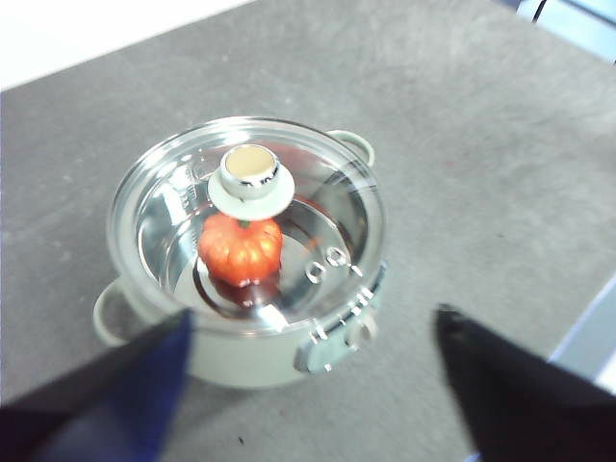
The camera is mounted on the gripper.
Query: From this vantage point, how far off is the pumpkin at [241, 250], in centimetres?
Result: approximately 40.0 cm
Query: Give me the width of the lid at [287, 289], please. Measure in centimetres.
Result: approximately 23.7 cm
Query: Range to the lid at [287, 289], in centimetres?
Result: approximately 47.5 cm
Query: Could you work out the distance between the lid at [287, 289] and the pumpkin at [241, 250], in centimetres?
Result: approximately 9.5 cm
